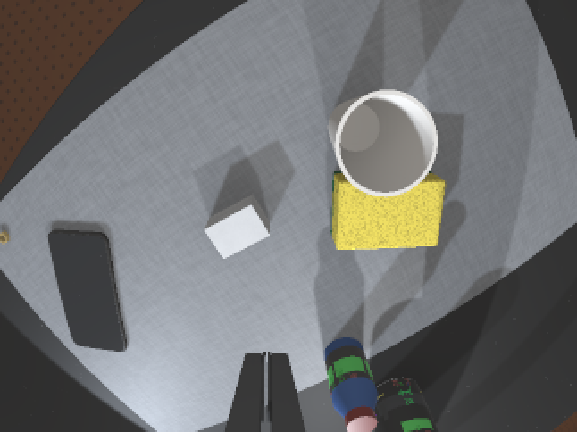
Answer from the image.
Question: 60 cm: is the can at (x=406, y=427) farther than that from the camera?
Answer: no

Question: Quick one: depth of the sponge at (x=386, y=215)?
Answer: 32.4 cm

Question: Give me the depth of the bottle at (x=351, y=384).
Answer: 34.2 cm

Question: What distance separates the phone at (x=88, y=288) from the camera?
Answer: 36.9 cm

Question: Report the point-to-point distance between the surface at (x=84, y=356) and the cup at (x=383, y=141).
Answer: 43.5 cm

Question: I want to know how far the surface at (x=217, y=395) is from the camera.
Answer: 43.9 cm

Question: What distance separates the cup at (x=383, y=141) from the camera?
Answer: 31.9 cm

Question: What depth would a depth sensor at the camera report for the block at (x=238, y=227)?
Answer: 32.6 cm

